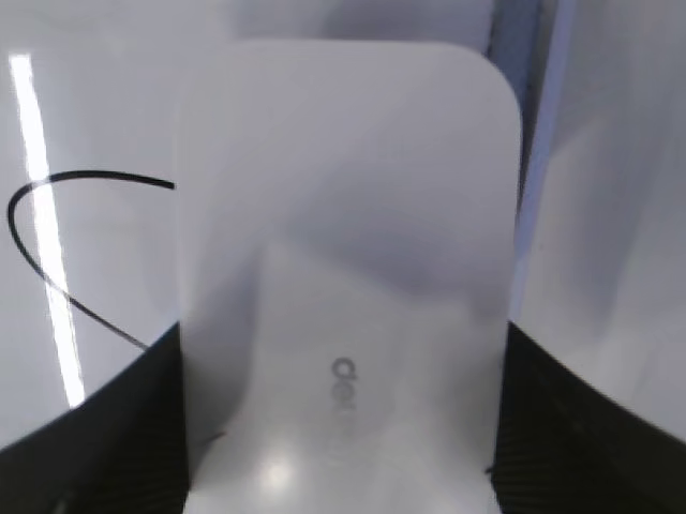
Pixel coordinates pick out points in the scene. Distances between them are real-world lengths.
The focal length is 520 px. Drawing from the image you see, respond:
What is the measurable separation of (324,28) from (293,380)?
81 mm

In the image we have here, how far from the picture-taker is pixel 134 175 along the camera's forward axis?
0.468 ft

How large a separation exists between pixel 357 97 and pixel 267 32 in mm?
51

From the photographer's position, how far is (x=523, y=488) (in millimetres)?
91

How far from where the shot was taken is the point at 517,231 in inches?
5.65

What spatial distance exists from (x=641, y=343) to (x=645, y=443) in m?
0.098

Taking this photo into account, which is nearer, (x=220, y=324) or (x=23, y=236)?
(x=220, y=324)

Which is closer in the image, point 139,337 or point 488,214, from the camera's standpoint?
point 488,214

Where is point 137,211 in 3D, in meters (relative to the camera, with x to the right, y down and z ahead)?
(-0.058, -0.007, 0.147)

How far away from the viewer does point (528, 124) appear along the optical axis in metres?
0.131

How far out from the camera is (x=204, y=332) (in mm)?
96

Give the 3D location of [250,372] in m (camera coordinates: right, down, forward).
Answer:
(-0.018, 0.025, 0.097)

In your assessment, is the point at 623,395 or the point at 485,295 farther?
the point at 623,395

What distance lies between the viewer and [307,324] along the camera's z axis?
0.095 m

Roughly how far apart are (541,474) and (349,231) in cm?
5.0

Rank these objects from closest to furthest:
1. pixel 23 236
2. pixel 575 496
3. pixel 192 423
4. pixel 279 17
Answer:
pixel 575 496, pixel 192 423, pixel 279 17, pixel 23 236

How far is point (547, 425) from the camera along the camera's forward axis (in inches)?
3.28

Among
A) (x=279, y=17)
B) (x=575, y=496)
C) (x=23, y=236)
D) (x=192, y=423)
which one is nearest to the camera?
(x=575, y=496)

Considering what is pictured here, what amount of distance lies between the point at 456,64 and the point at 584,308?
0.316 ft

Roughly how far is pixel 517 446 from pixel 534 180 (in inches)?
2.78

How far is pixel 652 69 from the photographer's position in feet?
0.412

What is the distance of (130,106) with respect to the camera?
136 millimetres

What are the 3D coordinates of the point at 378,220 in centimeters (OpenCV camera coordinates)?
(0.6, -0.3, 9.1)
